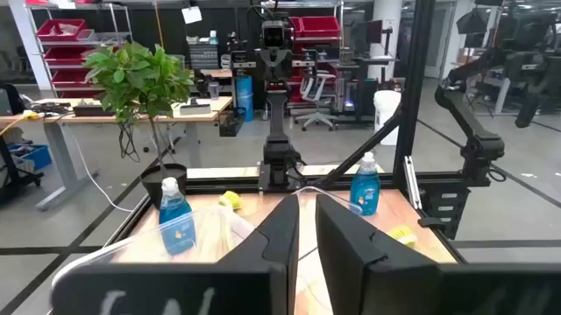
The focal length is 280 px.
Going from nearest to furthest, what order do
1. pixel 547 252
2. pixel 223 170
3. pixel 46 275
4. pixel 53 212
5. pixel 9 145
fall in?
pixel 223 170 → pixel 46 275 → pixel 547 252 → pixel 53 212 → pixel 9 145

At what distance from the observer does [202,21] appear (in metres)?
4.352

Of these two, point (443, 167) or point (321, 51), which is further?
point (321, 51)

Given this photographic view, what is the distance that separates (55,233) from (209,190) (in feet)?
6.357

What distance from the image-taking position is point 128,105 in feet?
2.112

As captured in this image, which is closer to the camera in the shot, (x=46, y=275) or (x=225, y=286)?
(x=225, y=286)

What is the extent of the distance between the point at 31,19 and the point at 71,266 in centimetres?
549.1

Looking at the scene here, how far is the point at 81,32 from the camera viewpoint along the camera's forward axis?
4.173 metres

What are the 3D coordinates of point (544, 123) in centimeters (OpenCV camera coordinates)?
(397.6, -55.3, 426.5)

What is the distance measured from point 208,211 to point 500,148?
0.821 m

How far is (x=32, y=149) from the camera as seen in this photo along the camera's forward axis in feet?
9.514

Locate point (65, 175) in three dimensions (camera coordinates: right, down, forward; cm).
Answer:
(-198.8, 14.0, 256.6)

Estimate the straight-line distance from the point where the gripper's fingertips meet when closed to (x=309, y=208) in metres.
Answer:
0.667

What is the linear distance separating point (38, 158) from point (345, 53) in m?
3.928

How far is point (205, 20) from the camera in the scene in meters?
4.349

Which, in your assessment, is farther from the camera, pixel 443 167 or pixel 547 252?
pixel 443 167

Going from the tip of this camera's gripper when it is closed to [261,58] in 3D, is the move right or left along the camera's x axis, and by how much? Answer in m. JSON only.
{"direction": "left", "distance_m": 0.053}

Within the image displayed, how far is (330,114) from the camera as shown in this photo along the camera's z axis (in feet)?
13.931

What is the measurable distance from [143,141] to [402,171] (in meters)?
3.406

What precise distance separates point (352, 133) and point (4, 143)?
3723mm

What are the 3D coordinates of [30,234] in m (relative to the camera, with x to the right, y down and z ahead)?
(-1.828, 0.542, 2.033)

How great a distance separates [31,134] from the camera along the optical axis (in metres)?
3.276

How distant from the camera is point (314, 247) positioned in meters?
0.626

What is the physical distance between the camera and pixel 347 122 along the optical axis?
13.757 feet

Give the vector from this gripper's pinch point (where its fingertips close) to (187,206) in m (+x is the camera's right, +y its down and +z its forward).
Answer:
(-0.215, 0.081, 0.496)

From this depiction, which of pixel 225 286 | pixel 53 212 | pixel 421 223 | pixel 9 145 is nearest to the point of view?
pixel 225 286

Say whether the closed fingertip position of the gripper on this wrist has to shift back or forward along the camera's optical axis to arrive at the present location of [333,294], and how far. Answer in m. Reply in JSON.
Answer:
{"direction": "back", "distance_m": 0.026}
